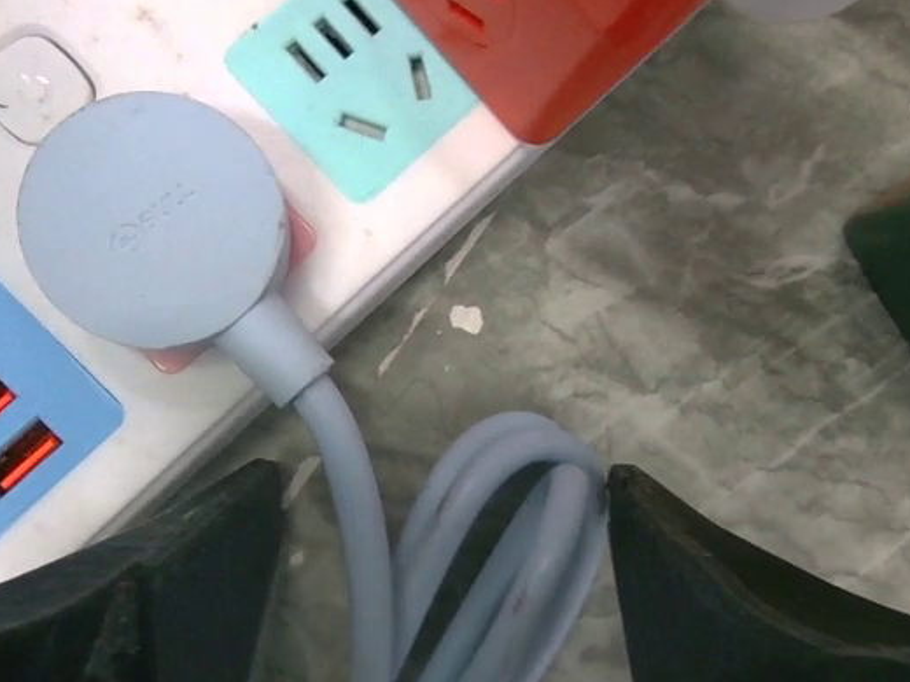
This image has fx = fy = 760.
If the plug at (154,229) and the red adapter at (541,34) swapped places, would the plug end up farther left in the picture? Answer: no
If every pixel's x is replaced by image width minus x, does the plug then sit to the left or right of the red adapter? Answer: right
